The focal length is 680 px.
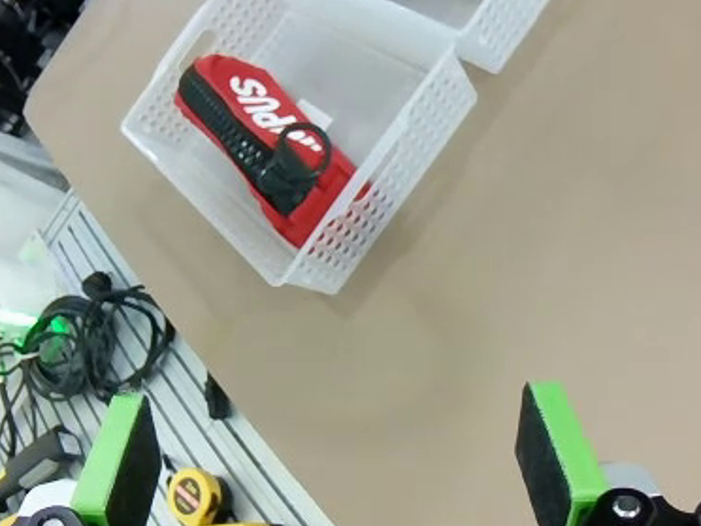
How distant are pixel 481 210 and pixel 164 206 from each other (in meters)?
0.339

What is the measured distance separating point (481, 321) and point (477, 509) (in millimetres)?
127

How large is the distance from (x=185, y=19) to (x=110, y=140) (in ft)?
0.559

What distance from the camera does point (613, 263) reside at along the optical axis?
424 millimetres

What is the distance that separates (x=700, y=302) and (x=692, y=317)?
0.010 metres

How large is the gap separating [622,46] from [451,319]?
0.773 ft

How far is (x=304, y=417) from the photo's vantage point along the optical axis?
515 mm

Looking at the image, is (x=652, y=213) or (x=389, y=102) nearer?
(x=652, y=213)

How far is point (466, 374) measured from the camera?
0.457 metres

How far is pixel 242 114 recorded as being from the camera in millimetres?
503

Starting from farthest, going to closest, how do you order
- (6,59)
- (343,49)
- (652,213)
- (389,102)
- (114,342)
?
(6,59)
(114,342)
(343,49)
(389,102)
(652,213)

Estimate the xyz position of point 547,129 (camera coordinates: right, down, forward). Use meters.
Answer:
(0.143, -0.095, 0.477)

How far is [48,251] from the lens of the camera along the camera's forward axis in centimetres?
100.7

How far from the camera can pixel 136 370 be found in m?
0.828

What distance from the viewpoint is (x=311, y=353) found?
1.734ft

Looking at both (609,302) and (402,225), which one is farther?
(402,225)

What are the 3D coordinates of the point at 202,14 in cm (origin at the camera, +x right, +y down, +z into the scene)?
(-14.3, -23.9, 62.3)

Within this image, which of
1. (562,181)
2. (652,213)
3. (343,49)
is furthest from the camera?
(343,49)

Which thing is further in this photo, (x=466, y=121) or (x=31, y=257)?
(x=31, y=257)

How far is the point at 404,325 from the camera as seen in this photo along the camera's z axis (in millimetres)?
493

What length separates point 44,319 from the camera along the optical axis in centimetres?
90.0

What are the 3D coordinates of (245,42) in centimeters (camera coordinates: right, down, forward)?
(-10.5, -22.0, 65.9)

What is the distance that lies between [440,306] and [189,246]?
0.885 ft
